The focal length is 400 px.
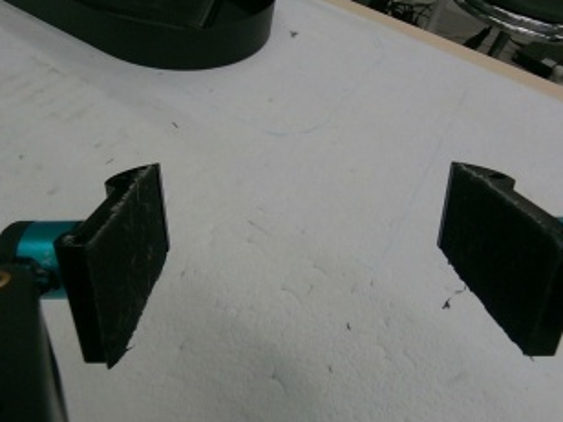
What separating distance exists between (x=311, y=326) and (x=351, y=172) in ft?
0.327

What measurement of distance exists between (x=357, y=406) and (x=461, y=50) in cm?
33.4

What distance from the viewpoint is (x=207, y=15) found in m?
0.300

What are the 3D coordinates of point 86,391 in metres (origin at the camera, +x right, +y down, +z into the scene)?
(-0.069, 0.065, 0.139)

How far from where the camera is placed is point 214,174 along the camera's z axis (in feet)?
0.707

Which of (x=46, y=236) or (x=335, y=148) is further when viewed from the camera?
(x=335, y=148)

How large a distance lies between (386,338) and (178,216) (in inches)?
4.38

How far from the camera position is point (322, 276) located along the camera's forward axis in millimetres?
185

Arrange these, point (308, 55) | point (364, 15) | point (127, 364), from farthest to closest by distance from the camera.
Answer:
point (364, 15), point (308, 55), point (127, 364)

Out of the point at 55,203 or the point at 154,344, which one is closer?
the point at 154,344

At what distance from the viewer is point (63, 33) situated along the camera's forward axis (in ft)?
0.915

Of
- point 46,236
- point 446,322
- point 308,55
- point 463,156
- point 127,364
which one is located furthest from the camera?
point 308,55

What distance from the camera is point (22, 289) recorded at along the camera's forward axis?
0.064 metres

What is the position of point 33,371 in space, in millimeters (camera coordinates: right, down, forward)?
(-31, 20, 49)

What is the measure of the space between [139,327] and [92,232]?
0.311 feet

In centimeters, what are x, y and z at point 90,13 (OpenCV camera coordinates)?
(-12.5, -12.9, 25.5)

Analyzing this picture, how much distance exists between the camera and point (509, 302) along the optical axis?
8.8cm

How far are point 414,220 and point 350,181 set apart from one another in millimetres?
41

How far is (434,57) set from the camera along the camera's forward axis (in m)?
0.341

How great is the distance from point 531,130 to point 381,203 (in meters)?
0.155

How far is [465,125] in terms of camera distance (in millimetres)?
283

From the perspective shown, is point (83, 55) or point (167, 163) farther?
point (83, 55)

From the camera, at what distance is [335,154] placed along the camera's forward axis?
0.791 feet
